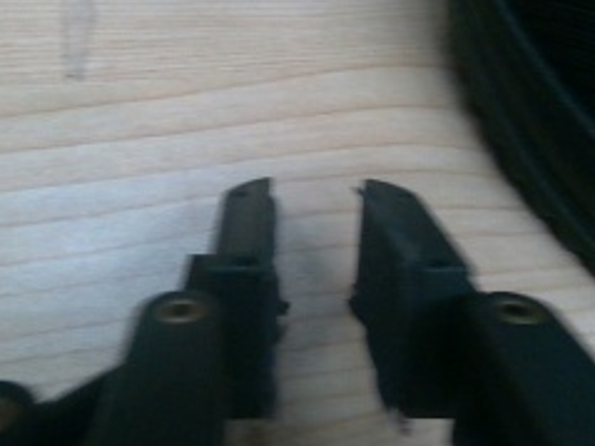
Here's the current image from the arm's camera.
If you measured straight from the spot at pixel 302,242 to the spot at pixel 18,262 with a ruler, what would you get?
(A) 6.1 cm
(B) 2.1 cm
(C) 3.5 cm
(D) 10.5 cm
A
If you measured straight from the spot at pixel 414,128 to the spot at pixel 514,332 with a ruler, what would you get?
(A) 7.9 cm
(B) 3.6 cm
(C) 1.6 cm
A
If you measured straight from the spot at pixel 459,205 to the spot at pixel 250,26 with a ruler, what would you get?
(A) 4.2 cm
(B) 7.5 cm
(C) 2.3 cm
B
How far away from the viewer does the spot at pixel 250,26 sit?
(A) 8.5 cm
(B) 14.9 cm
B
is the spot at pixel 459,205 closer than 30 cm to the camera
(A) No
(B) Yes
B
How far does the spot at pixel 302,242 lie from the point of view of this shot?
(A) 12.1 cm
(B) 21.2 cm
A
